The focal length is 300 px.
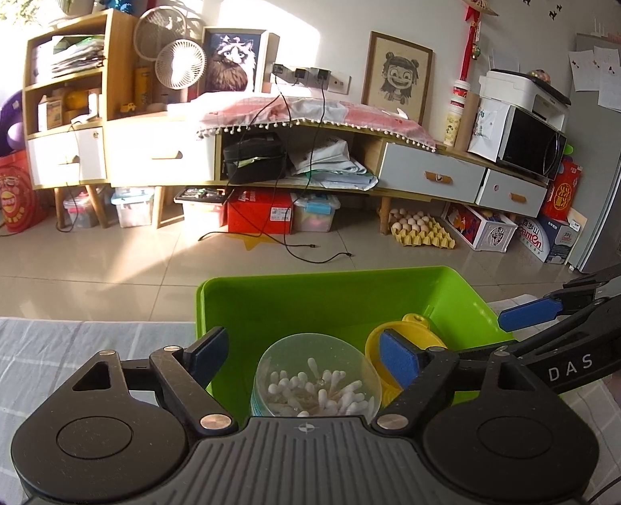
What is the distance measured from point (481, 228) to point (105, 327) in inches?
54.94

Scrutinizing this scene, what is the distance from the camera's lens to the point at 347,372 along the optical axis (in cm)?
15.8

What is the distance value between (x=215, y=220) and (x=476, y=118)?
1195 mm

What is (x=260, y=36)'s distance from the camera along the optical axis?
92.1 cm

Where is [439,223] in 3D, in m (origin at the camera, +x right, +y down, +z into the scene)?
(0.652, -0.149, 1.410)

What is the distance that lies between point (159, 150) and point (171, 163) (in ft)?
0.195

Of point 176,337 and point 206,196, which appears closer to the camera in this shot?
point 176,337

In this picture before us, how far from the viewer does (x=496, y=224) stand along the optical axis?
1.210 meters

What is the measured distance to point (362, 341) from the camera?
277mm

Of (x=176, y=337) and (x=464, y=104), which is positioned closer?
(x=176, y=337)

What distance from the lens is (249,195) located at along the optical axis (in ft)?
3.410

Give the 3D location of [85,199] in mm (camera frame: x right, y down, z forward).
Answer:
(-848, -211, 892)

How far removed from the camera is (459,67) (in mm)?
1086

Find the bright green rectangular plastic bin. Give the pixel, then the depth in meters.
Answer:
[267,311], 0.246 meters

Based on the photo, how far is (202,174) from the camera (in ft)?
3.014

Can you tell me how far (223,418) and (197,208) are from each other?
41.06 inches

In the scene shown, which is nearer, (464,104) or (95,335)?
(95,335)

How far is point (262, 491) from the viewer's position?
3.9 cm
